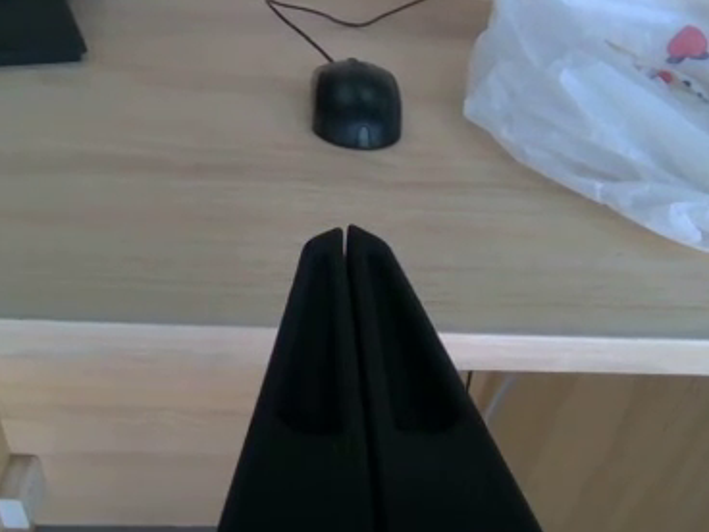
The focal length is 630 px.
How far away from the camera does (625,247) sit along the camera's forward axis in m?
0.293

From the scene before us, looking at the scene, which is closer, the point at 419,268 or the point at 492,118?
the point at 419,268

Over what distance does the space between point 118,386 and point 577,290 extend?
77.5cm

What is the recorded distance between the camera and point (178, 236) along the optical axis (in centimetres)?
26.3

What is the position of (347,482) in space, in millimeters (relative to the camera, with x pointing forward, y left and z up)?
(70, 1, -24)

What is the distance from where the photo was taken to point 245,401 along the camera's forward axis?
927 mm

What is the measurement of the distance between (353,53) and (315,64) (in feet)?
0.140

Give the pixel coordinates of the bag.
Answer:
(706,89)

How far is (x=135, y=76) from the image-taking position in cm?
39.6

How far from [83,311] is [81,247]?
4.3cm

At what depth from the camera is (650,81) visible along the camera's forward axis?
302mm

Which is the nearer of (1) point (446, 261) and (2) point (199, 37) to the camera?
(1) point (446, 261)

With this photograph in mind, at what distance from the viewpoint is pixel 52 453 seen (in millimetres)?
953

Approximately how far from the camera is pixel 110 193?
28.4cm

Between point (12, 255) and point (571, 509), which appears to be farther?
point (571, 509)

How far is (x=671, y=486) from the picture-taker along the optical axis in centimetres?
55.6

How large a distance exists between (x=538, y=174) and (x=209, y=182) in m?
0.174

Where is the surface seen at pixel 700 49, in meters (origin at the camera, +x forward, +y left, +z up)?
(0.472, -0.244, 0.154)
